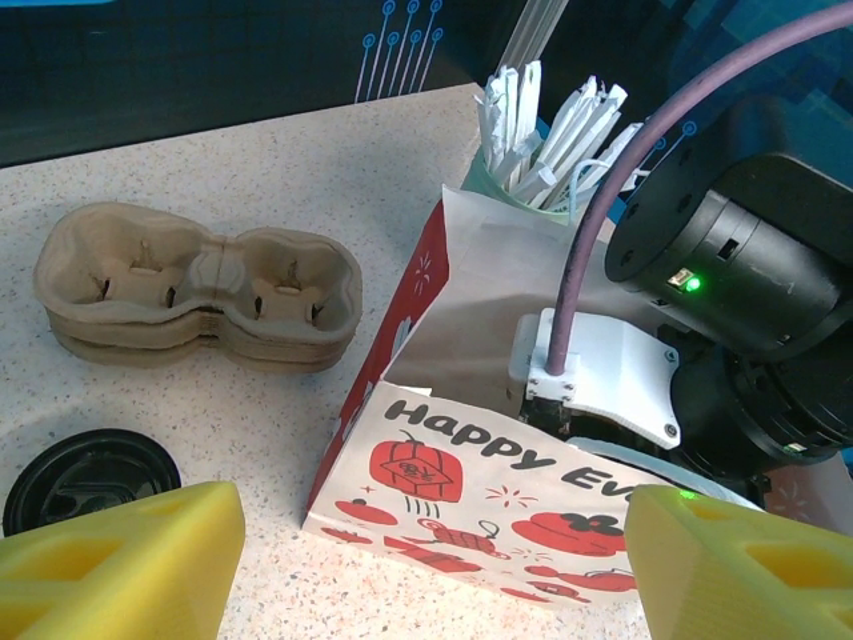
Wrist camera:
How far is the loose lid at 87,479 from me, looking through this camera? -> 0.322 metres
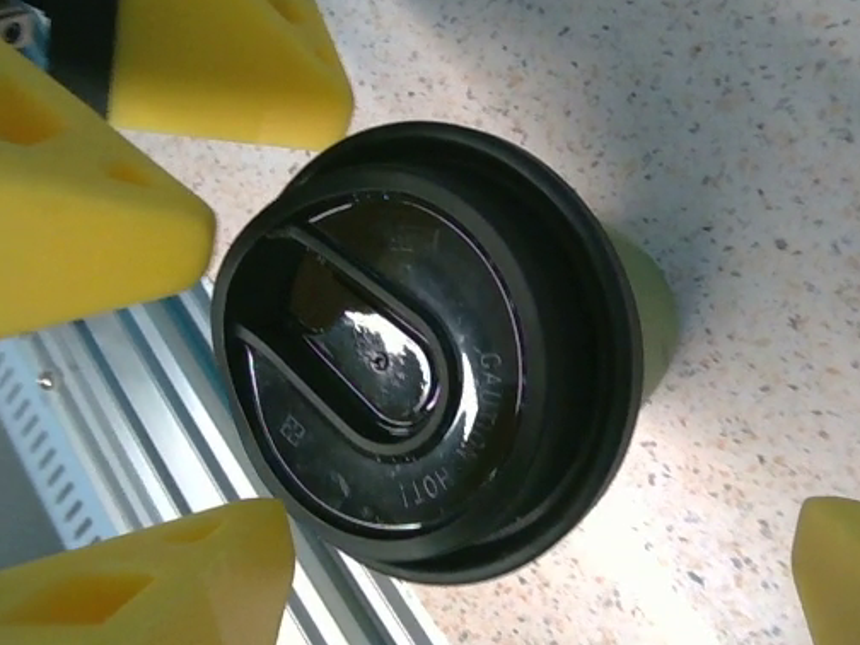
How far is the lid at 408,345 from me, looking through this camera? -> 0.118 metres
